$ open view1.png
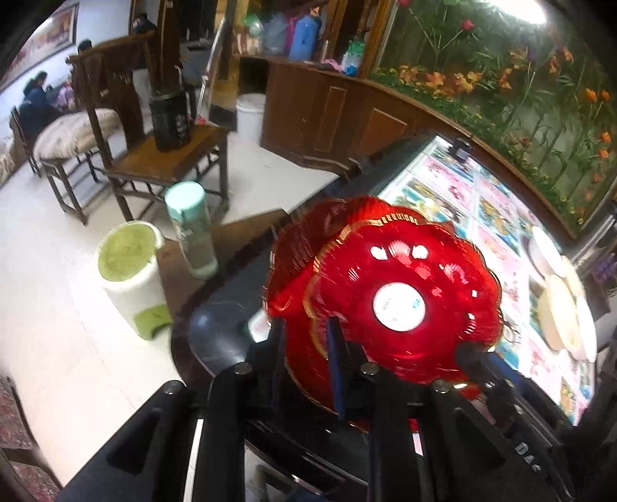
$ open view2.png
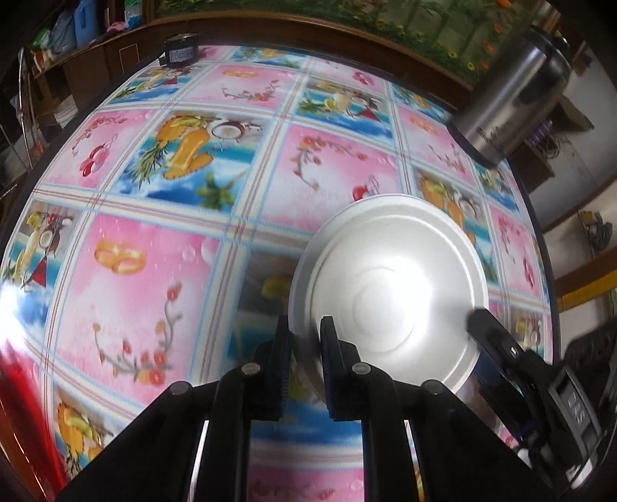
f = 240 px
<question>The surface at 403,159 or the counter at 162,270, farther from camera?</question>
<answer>the surface at 403,159</answer>
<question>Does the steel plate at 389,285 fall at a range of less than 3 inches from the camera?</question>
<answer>no</answer>
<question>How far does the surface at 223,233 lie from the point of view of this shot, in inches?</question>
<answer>about 6.4 inches</answer>
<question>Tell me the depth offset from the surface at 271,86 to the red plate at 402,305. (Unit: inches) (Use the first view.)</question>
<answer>about -43.1 inches</answer>
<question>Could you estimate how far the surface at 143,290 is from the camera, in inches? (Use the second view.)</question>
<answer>about 5.3 inches</answer>
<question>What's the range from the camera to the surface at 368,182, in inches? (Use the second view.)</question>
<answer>about 8.4 inches</answer>
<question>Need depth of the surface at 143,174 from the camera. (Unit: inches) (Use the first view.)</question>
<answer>about 24.6 inches</answer>
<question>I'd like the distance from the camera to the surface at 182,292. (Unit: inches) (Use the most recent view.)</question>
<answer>about 5.6 inches</answer>
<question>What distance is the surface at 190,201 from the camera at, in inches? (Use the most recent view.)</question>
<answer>about 6.6 inches</answer>
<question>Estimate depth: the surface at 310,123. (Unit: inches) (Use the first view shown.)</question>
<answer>about 52.9 inches</answer>
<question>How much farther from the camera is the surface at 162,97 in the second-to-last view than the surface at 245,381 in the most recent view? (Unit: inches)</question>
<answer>19.4 inches</answer>
